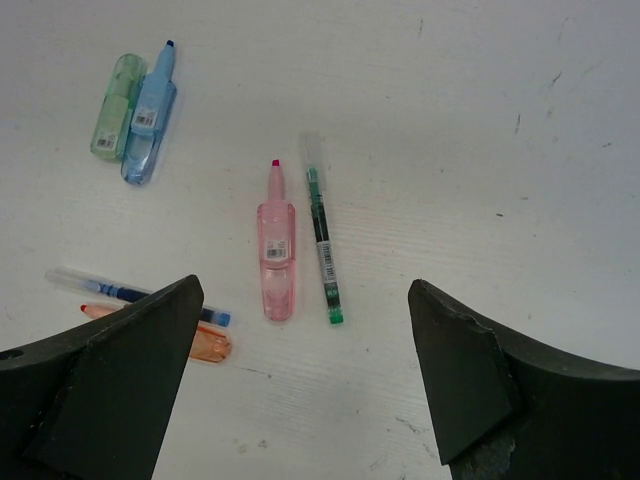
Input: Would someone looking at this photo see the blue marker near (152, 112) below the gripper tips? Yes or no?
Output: No.
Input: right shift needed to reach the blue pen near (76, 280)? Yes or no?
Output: No
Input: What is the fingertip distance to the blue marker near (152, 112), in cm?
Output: The blue marker near (152, 112) is located 22.1 cm from the end effector's fingertips.
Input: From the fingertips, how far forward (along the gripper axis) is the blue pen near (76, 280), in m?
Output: The gripper's remaining advance to be level with the blue pen near (76, 280) is 0.085 m.
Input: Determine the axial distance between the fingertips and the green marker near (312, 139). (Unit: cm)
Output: Ignoring sideways offset, the green marker near (312, 139) is ahead of the fingertips along the gripper's pointing direction by 16.6 cm.
